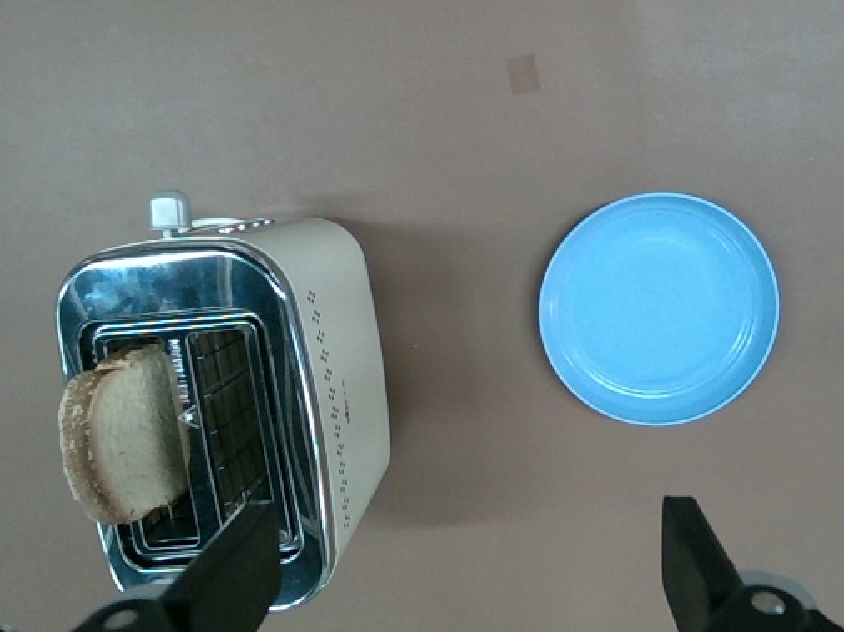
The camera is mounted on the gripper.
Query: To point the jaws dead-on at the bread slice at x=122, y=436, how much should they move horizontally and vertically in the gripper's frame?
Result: left: 219 millimetres; down: 54 millimetres
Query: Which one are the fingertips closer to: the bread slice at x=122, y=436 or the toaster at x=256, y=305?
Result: the toaster
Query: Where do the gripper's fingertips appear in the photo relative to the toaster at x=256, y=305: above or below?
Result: below
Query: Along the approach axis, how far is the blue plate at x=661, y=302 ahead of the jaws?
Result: 387 millimetres
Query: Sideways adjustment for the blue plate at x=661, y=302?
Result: right: 133 millimetres
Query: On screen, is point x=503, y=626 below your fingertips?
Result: yes
